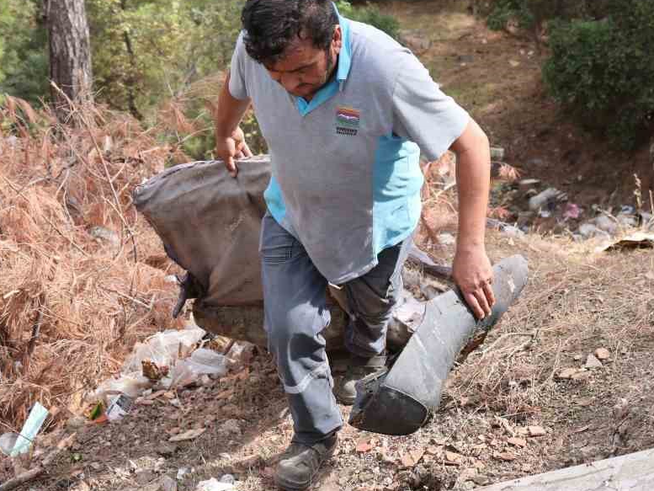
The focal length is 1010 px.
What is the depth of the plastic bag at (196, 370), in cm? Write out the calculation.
Edges: (165, 387), (227, 358)
Real size: about 26.2 cm
Apparent size = sqrt((227 - 165)^2 + (387 - 358)^2) = 68 px
Distance from the camera = focal length * real size / apparent size = 1010 * 26.2 / 68 = 389.1 cm
